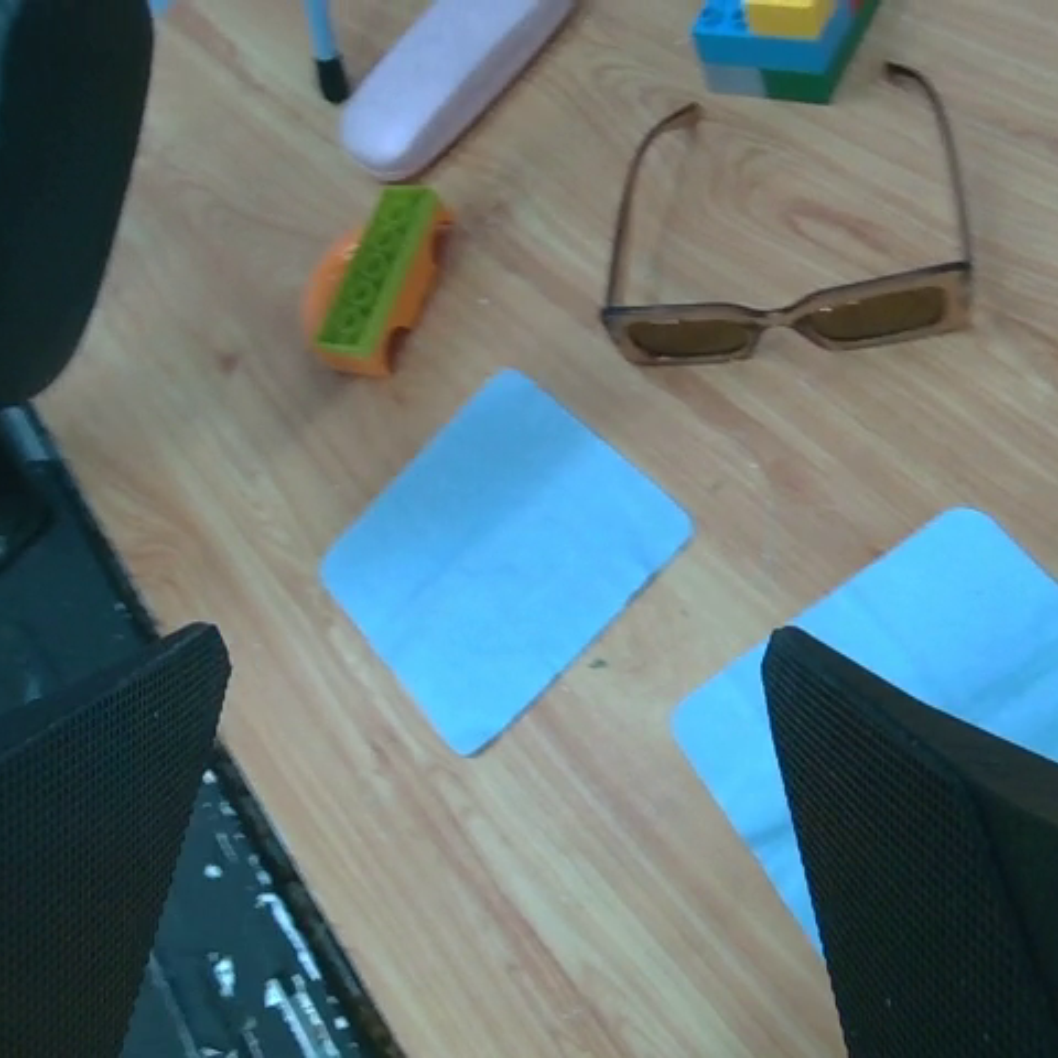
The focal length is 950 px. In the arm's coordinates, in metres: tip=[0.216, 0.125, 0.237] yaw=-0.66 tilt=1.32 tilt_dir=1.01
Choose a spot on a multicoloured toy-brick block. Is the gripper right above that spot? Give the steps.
Multicoloured toy-brick block: pixel (761, 65)
Going straight down, the gripper lands at: (751, 825)
Offset right in the picture ≈ 0.044 m
Offset up in the picture ≈ 0.335 m
Picture right, in the arm's axes = (cos(yaw), sin(yaw)) = (cos(-0.66), sin(-0.66)) = (0.790, -0.613)
Picture up, in the arm's axes = (-sin(yaw), cos(yaw)) = (0.613, 0.790)
Move = offset right × picture right + offset up × picture up = 0.044 × (0.790, -0.613) + 0.335 × (0.613, 0.790) = (0.240, 0.238) m
Goal = tip + move = (0.216, 0.125) + (0.240, 0.238) = (0.456, 0.363) m
Length of the move = √(0.240² + 0.238²) = 0.338 m
Lined up (within 0.02 m)? 0.338 ≥ 0.02, so no
